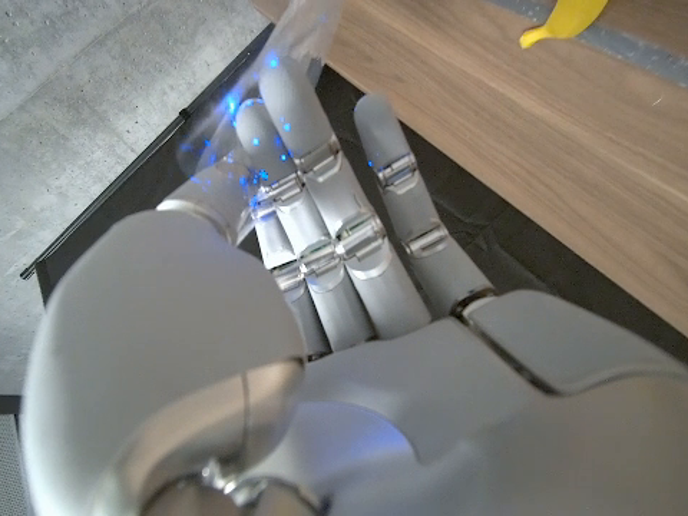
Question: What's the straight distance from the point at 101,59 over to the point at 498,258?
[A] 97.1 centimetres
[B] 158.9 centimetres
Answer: A

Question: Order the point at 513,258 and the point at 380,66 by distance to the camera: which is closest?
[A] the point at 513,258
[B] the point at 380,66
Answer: A

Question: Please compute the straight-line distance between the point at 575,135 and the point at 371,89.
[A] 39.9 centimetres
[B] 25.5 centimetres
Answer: A

